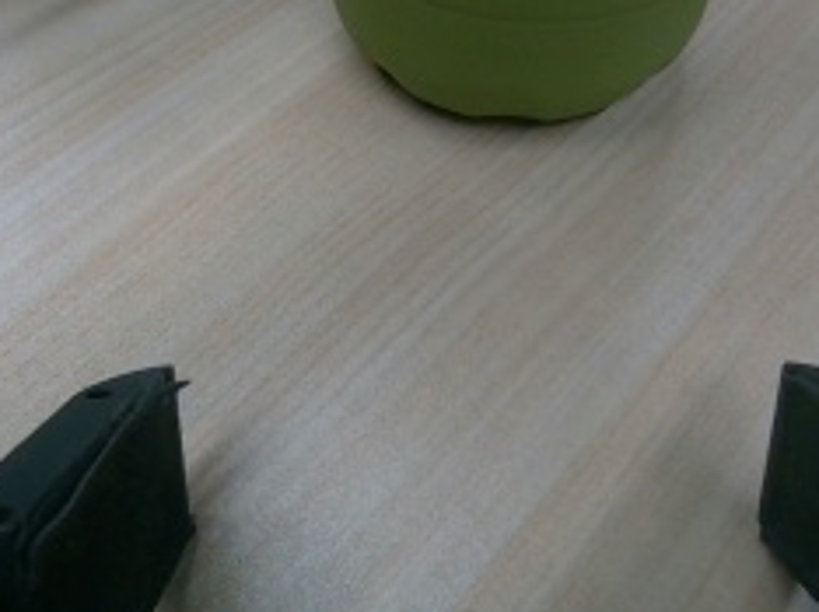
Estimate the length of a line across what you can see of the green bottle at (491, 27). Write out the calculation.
True span ≈ 6.1 cm
Edges: (344, 27), (694, 27)
Apparent span = 694 - 344 = 350 px
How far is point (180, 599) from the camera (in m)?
0.099
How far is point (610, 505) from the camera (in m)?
0.106
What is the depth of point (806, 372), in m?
0.085
